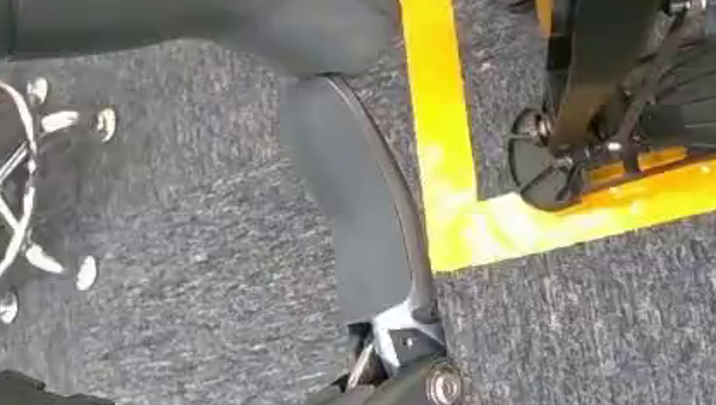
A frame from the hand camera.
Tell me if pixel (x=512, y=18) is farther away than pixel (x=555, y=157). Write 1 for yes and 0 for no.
1
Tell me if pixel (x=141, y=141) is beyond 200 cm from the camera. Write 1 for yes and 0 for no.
0
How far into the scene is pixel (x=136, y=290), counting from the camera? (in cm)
105.4 cm
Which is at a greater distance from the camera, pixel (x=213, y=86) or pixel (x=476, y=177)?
pixel (x=213, y=86)
